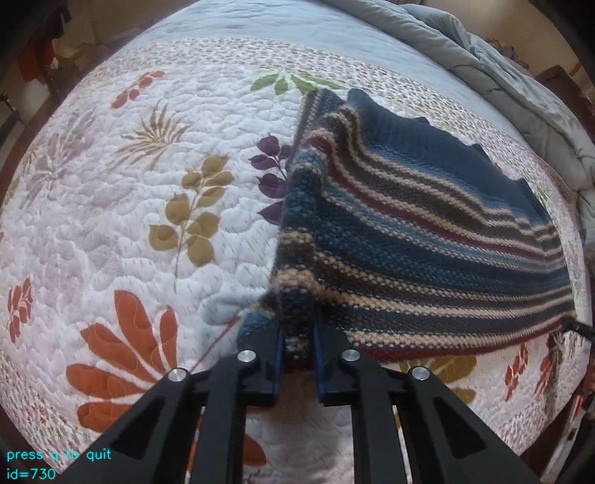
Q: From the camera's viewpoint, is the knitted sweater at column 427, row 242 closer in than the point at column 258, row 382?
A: no
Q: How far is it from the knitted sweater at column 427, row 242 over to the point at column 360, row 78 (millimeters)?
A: 325
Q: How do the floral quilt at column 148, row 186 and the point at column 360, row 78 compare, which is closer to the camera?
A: floral quilt at column 148, row 186
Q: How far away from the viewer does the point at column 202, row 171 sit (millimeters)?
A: 171
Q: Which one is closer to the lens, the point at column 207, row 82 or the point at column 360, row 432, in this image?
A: point at column 360, row 432
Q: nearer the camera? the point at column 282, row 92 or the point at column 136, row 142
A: point at column 136, row 142
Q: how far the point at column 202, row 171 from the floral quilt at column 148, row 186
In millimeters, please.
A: 50
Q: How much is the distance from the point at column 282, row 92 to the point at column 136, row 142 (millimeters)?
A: 176
